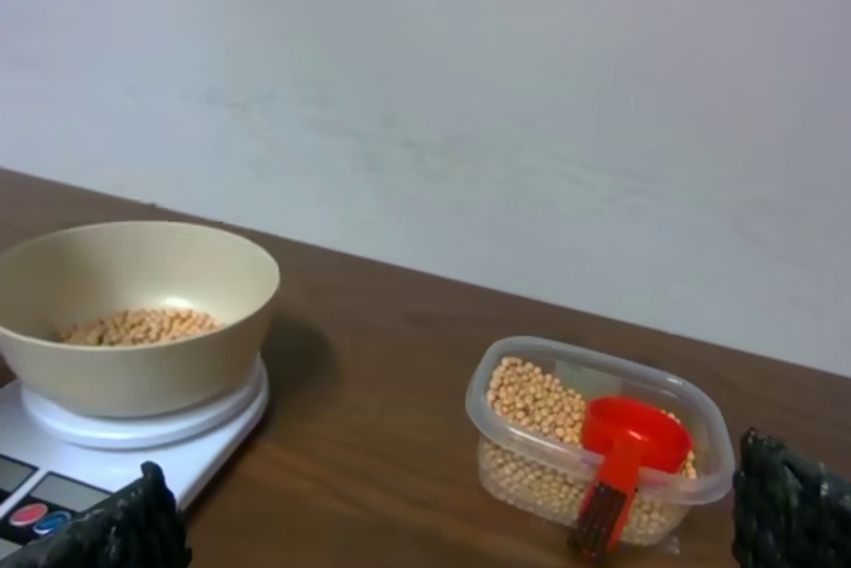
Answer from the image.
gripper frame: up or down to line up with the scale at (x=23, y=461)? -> down
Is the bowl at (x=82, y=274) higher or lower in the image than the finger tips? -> higher
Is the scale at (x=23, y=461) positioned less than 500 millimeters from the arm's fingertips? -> yes
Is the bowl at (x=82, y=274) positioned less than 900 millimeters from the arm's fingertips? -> yes
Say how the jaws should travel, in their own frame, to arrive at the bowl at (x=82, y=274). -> left 246 millimeters, down 65 millimeters and forward 282 millimeters
